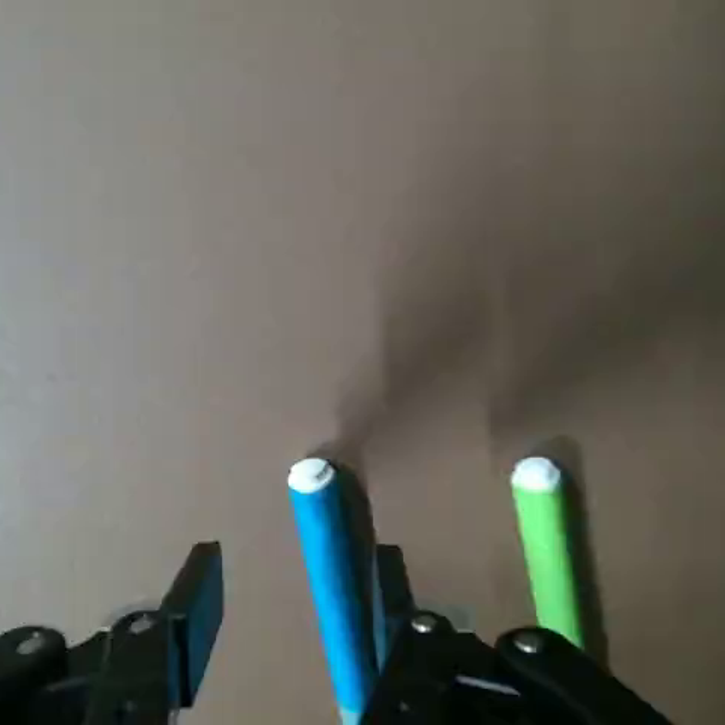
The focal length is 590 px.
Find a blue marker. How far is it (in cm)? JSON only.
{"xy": [316, 491], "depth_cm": 18.6}
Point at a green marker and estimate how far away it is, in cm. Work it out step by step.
Position in the image: (536, 476)
Edges: (526, 556), (568, 551)
Span in the image = sqrt((568 - 526)^2 + (556 - 551)^2) = 42 px
Physical span ≈ 1.4 cm
Distance from the camera = focal length * physical span / span in the image = 590 * 1.4 / 42 = 19.7 cm
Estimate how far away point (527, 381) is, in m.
0.188
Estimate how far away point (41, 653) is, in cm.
10.0
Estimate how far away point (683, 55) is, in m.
0.159
